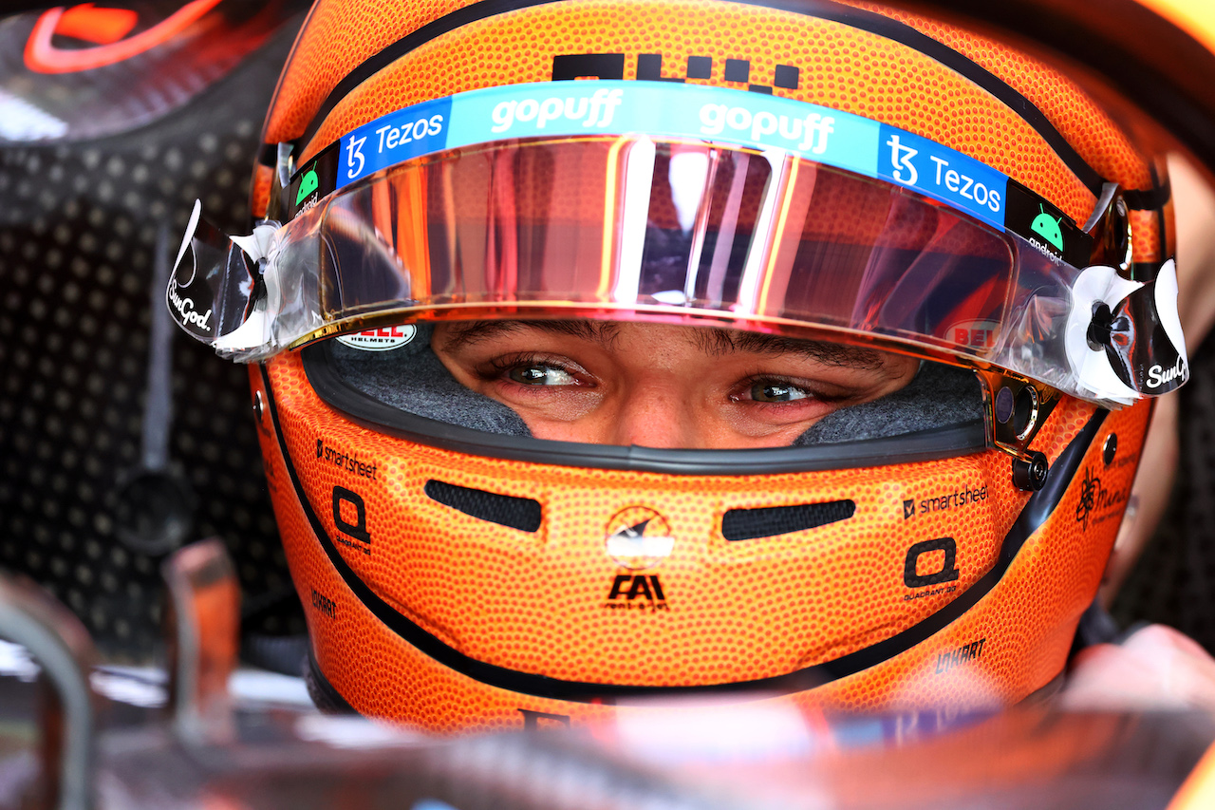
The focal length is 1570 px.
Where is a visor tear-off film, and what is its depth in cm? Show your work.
Location: (706, 204)
Edge pixels: (196, 212), (1172, 270)
Apparent size = sqrt((1172 - 196)^2 + (270 - 212)^2) = 978 px
Actual size ≈ 26.5 cm
Depth = focal length * actual size / apparent size = 1570 * 26.5 / 978 = 42.5 cm
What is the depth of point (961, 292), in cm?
42.7
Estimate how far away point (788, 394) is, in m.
0.48
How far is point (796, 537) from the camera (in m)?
0.42
